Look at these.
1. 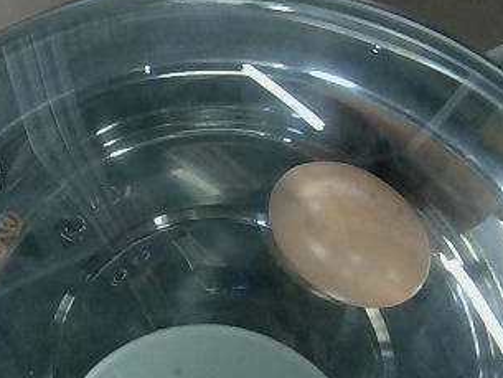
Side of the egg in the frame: right.
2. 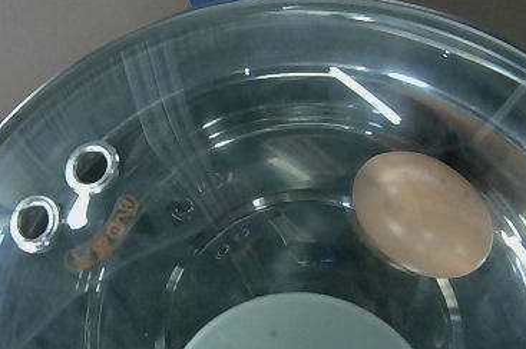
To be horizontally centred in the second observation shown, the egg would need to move left.
